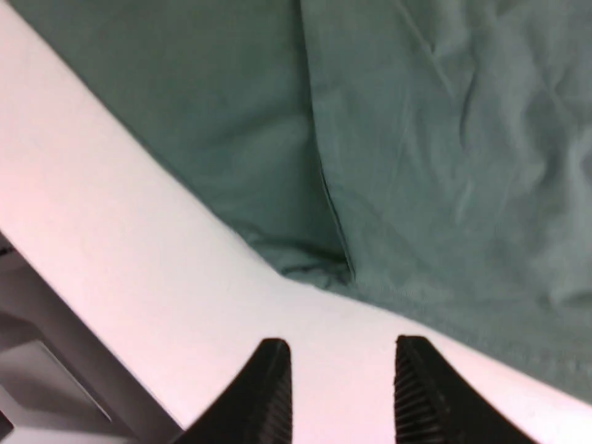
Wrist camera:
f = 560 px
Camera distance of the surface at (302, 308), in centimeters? 32.1 cm.
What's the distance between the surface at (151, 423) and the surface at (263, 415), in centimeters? 55.9 cm.
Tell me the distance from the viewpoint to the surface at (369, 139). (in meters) 0.323 m.
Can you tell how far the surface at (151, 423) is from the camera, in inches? 23.3 in.
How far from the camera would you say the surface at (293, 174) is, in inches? 12.9 in.
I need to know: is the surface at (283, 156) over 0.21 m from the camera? Yes.
